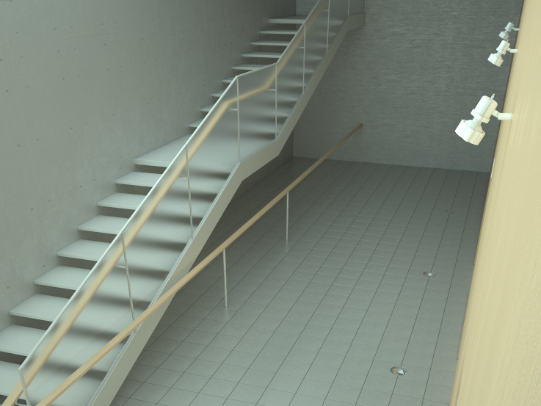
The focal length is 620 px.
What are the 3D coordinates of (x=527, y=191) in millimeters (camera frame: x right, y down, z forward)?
(356, -13, 908)

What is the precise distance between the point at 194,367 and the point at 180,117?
4.79m

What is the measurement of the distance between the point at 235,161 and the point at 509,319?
311 inches

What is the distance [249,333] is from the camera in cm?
757

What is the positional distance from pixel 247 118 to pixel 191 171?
5.87ft

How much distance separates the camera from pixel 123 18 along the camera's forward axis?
8827 millimetres

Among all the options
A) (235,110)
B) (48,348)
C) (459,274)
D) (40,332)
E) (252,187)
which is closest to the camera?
(48,348)

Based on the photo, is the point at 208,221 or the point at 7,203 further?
the point at 208,221

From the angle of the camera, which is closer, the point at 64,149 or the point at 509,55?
the point at 64,149

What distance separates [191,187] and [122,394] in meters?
2.43

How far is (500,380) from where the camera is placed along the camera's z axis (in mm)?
696

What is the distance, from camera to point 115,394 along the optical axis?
19.3ft

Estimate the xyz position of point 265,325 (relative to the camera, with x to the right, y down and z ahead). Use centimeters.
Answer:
(-7, 149, 778)

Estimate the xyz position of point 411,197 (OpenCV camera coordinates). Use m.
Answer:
(2.83, -0.08, 13.15)

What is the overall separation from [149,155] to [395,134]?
7.77 meters

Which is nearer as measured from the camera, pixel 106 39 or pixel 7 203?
pixel 7 203

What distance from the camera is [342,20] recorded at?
13308 mm

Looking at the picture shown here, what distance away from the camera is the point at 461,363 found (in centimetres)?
368

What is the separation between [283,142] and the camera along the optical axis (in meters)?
10.4

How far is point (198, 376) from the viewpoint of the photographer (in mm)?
6615

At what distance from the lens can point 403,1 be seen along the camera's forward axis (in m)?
14.9

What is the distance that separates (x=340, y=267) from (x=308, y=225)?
2.03m

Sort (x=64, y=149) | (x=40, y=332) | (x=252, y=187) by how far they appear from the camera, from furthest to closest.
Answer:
(x=252, y=187) → (x=64, y=149) → (x=40, y=332)
